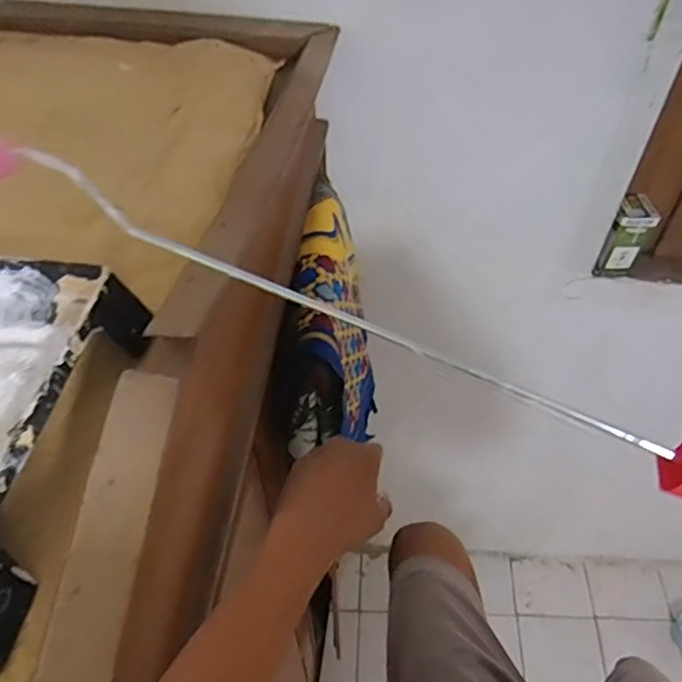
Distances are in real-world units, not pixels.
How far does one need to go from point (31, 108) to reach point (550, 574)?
2394 millimetres

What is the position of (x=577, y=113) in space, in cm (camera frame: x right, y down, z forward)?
(44.6, -42.0, 115.1)

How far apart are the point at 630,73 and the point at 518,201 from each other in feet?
1.267

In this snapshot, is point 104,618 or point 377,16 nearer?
point 104,618

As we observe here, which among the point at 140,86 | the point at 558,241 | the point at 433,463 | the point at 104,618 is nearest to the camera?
the point at 104,618

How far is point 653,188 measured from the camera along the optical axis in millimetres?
1240

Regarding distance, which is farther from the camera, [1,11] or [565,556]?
[565,556]

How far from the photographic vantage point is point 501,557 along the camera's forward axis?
7.922ft

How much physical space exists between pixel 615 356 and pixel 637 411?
20.0 centimetres

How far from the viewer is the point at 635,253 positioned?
1.279m

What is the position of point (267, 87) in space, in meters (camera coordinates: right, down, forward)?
(-0.102, -0.363, 0.931)

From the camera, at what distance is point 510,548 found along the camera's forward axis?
2.422 metres

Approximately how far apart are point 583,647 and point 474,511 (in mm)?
662

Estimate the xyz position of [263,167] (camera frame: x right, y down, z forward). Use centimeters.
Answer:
(-7.5, -17.2, 64.2)

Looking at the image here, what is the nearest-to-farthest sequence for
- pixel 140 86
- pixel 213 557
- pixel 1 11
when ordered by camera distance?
pixel 213 557 → pixel 140 86 → pixel 1 11

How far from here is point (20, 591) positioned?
0.404 m

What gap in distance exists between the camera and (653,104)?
102.8 cm

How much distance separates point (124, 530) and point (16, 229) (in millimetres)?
430

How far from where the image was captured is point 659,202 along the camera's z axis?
1.254m

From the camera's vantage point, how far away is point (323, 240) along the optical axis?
0.890 metres

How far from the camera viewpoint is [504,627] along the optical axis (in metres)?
2.284

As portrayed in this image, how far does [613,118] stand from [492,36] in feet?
0.914
